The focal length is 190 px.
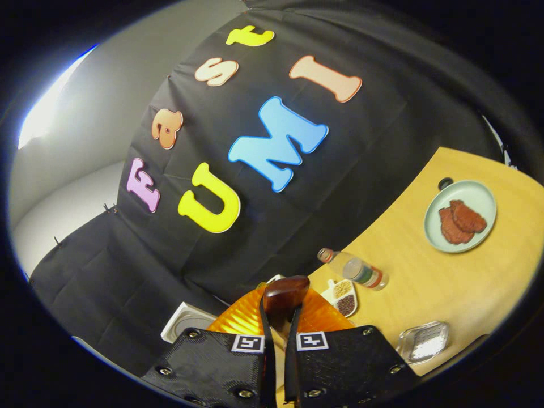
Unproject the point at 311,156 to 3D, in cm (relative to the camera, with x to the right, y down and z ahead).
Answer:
(15.1, -20.5, 66.2)

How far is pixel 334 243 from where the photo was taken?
767mm

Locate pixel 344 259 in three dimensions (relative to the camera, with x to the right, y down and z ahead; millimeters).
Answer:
(153, 134, 350)

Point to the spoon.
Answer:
(285, 294)

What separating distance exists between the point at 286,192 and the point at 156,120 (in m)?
0.854

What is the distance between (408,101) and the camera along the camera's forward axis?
0.425 m

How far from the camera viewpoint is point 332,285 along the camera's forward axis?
535 millimetres

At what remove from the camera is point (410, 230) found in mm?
391

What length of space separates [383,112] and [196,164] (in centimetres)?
82.8

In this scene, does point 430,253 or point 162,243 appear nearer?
point 430,253

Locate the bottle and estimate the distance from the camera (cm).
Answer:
(353, 270), 34.1 cm

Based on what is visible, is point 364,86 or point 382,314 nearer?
point 382,314

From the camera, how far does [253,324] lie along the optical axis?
3.17 inches

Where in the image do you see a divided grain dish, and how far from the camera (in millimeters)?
(344,298), 441 millimeters

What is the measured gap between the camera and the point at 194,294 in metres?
0.952

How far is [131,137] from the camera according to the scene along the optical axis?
813 mm

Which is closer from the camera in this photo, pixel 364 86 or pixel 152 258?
pixel 364 86

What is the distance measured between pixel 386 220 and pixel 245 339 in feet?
1.997

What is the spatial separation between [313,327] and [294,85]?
76.9cm

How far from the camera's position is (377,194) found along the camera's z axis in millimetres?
642

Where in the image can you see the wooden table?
(453, 284)
